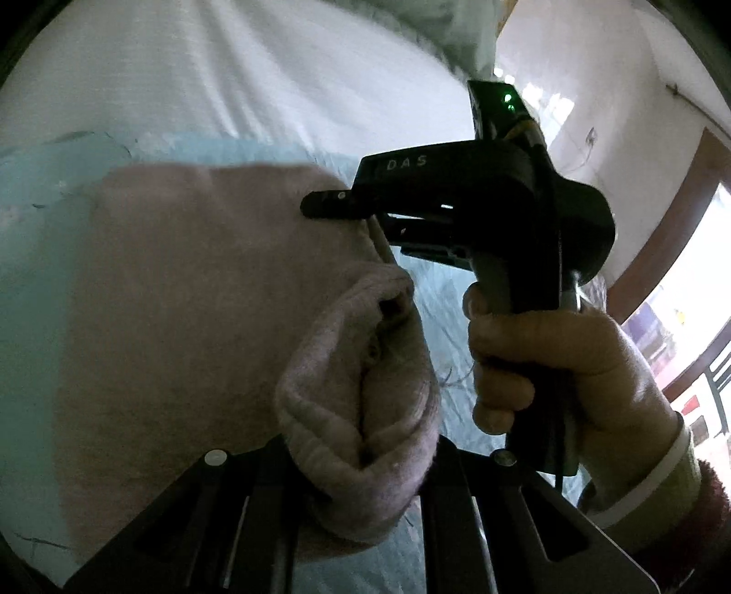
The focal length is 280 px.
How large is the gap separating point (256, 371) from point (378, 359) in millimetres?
63

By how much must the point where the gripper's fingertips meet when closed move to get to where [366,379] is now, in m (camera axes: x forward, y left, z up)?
(-0.035, -0.002, 0.011)

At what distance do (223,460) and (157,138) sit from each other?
0.431m

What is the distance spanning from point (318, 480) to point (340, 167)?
1.425ft

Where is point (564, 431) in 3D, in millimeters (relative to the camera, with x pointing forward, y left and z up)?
(82, -79, -47)

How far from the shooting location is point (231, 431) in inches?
4.26

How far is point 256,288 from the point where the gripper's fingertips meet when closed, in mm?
76

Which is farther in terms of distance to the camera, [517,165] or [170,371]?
[170,371]

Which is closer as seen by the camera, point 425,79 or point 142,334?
point 142,334

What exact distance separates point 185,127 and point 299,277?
0.350 metres

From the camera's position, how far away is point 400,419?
0.245 ft

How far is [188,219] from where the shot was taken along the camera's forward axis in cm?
15.0

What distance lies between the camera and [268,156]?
0.348 meters

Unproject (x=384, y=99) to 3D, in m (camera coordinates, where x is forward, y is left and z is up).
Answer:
(0.399, -0.040, 0.369)

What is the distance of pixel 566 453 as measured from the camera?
3.13 inches

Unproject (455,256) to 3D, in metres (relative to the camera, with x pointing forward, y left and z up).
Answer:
(0.153, -0.053, 0.030)

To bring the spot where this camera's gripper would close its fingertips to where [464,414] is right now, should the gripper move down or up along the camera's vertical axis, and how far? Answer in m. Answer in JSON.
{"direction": "down", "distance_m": 0.053}

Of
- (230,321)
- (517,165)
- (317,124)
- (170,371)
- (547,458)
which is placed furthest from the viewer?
(317,124)

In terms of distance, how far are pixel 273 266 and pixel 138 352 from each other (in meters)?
0.091

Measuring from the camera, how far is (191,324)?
0.404 ft

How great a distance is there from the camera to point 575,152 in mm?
981

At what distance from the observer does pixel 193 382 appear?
0.110m

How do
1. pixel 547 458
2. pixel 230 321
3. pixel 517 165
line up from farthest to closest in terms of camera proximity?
pixel 230 321, pixel 547 458, pixel 517 165

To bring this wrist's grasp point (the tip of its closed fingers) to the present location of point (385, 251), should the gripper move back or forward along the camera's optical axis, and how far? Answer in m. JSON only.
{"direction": "forward", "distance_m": 0.048}

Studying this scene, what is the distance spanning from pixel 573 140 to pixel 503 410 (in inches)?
61.66

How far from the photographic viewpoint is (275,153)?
1.181 ft

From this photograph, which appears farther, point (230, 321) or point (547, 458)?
point (230, 321)
